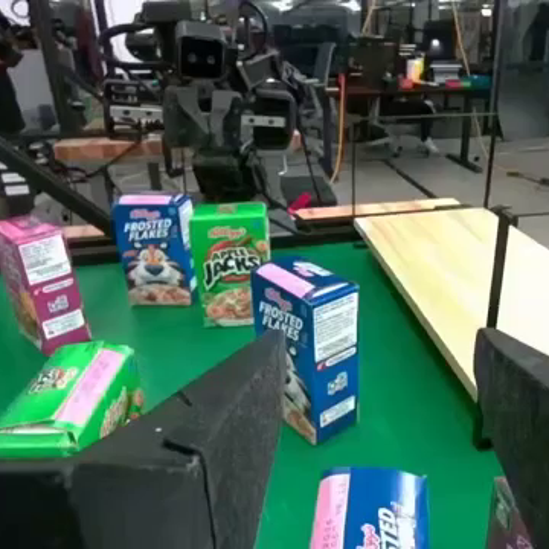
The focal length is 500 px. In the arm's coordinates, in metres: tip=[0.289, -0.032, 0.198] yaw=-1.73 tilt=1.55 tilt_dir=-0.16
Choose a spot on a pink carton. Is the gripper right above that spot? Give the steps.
Pink carton: pixel (28, 238)
Going straight down, the gripper lands: below the picture
Error right in the picture ≈ -0.290 m
Error up in the picture ≈ 0.318 m
Picture right, in the arm's axes = (cos(yaw), sin(yaw)) = (cos(-1.73), sin(-1.73)) = (-0.159, -0.987)
Picture up, in the arm's axes = (-sin(yaw), cos(yaw)) = (0.987, -0.159)
Move = error right × picture right + error up × picture up = -0.290 × (-0.159, -0.987) + 0.318 × (0.987, -0.159) = (0.360, 0.236) m
Goal = tip + move = (0.289, -0.032) + (0.360, 0.236) = (0.649, 0.204) m
Distance to move = √(0.360² + 0.236²) = 0.430 m
Lined up (within 0.02 m)? 0.430 ≥ 0.02, so no
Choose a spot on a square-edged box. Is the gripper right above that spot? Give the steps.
Square-edged box: pixel (305, 299)
Going straight down, the gripper lands: below the picture
Error right in the picture ≈ -0.037 m
Error up in the picture ≈ 0.194 m
Picture right, in the arm's axes = (cos(yaw), sin(yaw)) = (cos(-1.73), sin(-1.73)) = (-0.159, -0.987)
Picture up, in the arm's axes = (-sin(yaw), cos(yaw)) = (0.987, -0.159)
Move = error right × picture right + error up × picture up = -0.037 × (-0.159, -0.987) + 0.194 × (0.987, -0.159) = (0.197, 0.006) m
Goal = tip + move = (0.289, -0.032) + (0.197, 0.006) = (0.486, -0.026) m
Distance to move = √(0.197² + 0.006²) = 0.197 m
Lined up (within 0.02 m)? 0.197 ≥ 0.02, so no
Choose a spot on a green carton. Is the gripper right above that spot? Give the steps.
Green carton: pixel (81, 398)
Going straight down, the gripper lands: below the picture
Error right in the picture ≈ -0.131 m
Error up in the picture ≈ 0.093 m
Picture right, in the arm's axes = (cos(yaw), sin(yaw)) = (cos(-1.73), sin(-1.73)) = (-0.159, -0.987)
Picture up, in the arm's axes = (-sin(yaw), cos(yaw)) = (0.987, -0.159)
Move = error right × picture right + error up × picture up = -0.131 × (-0.159, -0.987) + 0.093 × (0.987, -0.159) = (0.113, 0.115) m
Goal = tip + move = (0.289, -0.032) + (0.113, 0.115) = (0.402, 0.083) m
Distance to move = √(0.113² + 0.115²) = 0.161 m
Lined up (within 0.02 m)? 0.161 ≥ 0.02, so no
